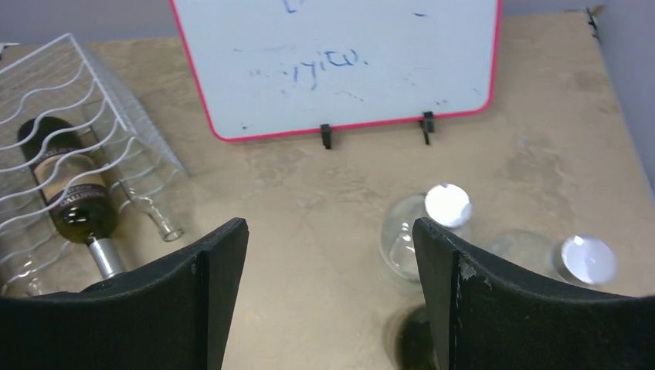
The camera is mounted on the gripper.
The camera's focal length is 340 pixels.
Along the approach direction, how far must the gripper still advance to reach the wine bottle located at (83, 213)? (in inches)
about 7 inches
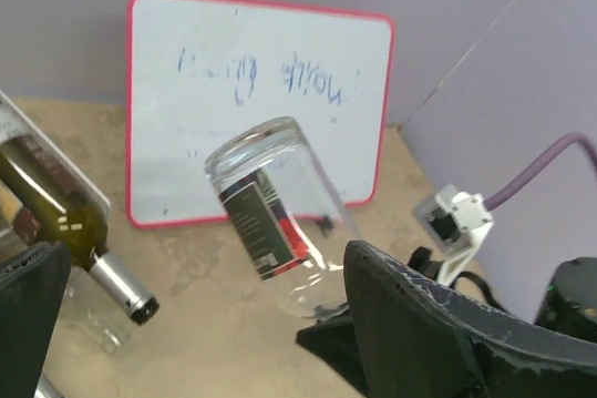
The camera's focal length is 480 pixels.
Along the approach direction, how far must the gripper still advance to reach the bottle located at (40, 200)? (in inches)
about 7 inches
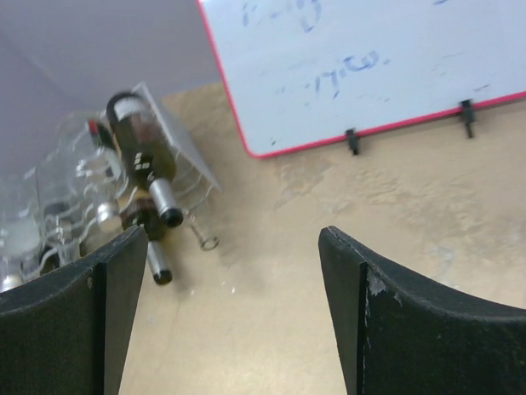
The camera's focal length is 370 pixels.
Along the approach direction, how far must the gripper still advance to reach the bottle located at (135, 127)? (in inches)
about 13 inches
